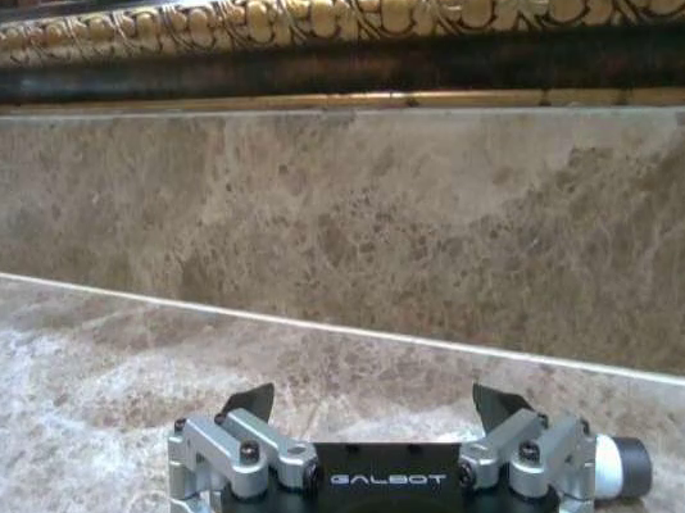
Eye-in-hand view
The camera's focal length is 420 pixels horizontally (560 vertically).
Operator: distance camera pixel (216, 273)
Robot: Pixel (216, 273) is at a depth of 33.6 centimetres.
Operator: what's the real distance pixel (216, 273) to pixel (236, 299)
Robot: A string stretched from pixel (216, 273) to pixel (236, 299) would measure 2.2 centimetres.
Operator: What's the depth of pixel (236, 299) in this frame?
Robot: The estimated depth of pixel (236, 299) from the camera is 33.9 centimetres.
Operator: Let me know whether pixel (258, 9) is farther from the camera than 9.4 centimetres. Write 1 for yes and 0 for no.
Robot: 1
